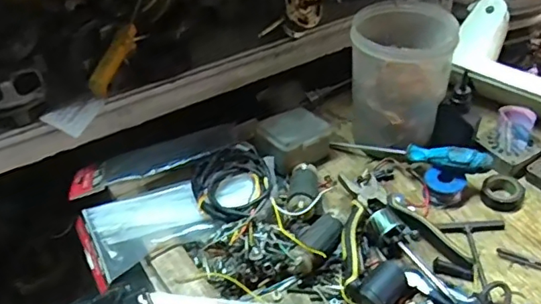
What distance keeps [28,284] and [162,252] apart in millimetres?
372

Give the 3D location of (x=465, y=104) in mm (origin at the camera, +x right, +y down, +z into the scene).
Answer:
(258, -62, 673)

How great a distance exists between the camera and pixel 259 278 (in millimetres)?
598

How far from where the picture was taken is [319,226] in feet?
2.028

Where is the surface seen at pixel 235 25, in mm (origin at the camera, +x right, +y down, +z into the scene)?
(-51, -202, 880)

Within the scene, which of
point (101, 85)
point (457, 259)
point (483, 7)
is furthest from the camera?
point (483, 7)

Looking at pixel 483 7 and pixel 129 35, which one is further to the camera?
pixel 483 7

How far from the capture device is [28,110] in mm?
710

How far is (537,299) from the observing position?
1.789 ft

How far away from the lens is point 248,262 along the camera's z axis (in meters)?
0.592

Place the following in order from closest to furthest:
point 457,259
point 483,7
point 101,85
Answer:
point 457,259 → point 101,85 → point 483,7

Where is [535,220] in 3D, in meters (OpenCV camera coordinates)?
(0.343, 0.088, 0.635)

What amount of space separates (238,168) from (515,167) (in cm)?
36.8

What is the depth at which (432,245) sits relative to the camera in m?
0.614

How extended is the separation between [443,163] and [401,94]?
0.352 feet

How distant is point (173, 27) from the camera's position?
0.864 m

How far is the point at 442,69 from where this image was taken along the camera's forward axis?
67.0 cm

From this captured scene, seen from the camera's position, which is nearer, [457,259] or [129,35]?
[457,259]

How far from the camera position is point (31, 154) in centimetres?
74.9

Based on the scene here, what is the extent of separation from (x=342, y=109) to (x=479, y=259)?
1.129 ft

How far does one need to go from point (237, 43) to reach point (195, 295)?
46.1 cm

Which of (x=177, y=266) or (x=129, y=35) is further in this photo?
(x=129, y=35)

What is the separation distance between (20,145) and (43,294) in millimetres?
271
